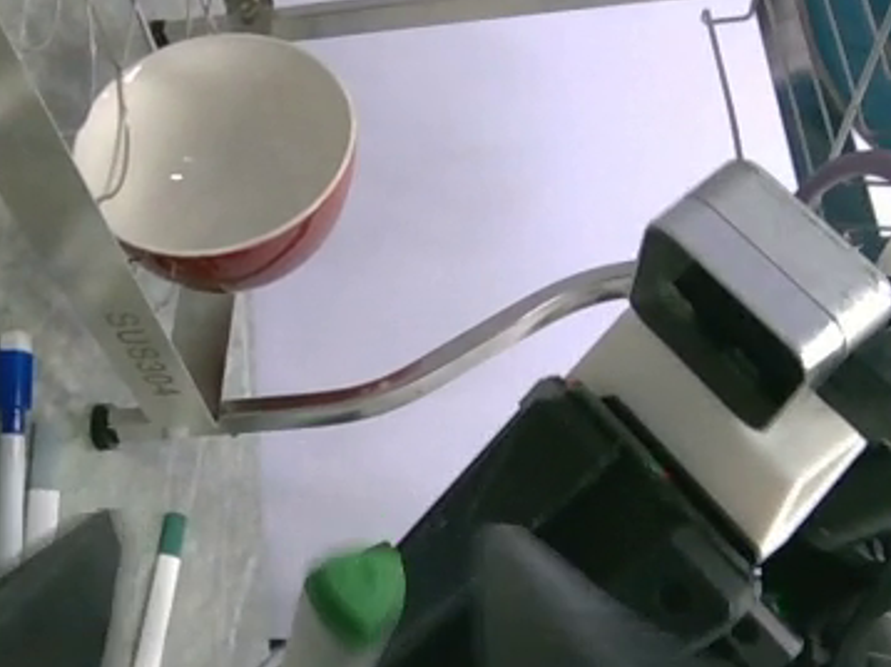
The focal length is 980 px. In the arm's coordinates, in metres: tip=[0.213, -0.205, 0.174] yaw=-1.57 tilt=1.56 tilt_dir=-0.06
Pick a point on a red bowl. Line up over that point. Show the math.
Red bowl: at (217, 158)
Going straight down, the gripper lands: left of the picture
Gap right in the picture ≈ 0.136 m
Gap up in the picture ≈ 0.270 m
Picture right, in the arm's axes = (cos(yaw), sin(yaw)) = (cos(-1.57), sin(-1.57)) = (0.001, -1.000)
Picture up, in the arm's axes = (-sin(yaw), cos(yaw)) = (1.000, 0.001)
Move = gap right · picture right + gap up · picture up = 0.136 · (0.001, -1.000) + 0.270 · (1.000, 0.001) = (0.270, -0.136) m
New position = tip + move = (0.213, -0.205) + (0.270, -0.136) = (0.483, -0.341) m
Length of the move = √(0.270² + (-0.136)²) = 0.302 m
Already lined up (within 0.02 m)? 0.302 ≥ 0.02, so no
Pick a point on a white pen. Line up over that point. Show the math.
White pen: at (11, 357)
Going straight down, the gripper lands: left of the picture
Gap right in the picture ≈ 0.139 m
Gap up in the picture ≈ 0.169 m
Picture right, in the arm's axes = (cos(yaw), sin(yaw)) = (cos(-1.57), sin(-1.57)) = (0.001, -1.000)
Picture up, in the arm's axes = (-sin(yaw), cos(yaw)) = (1.000, 0.001)
Move = gap right · picture right + gap up · picture up = 0.139 · (0.001, -1.000) + 0.169 · (1.000, 0.001) = (0.169, -0.139) m
New position = tip + move = (0.213, -0.205) + (0.169, -0.139) = (0.382, -0.344) m
Length of the move = √(0.169² + (-0.139)²) = 0.219 m
Already lined up (within 0.02 m)? 0.219 ≥ 0.02, so no
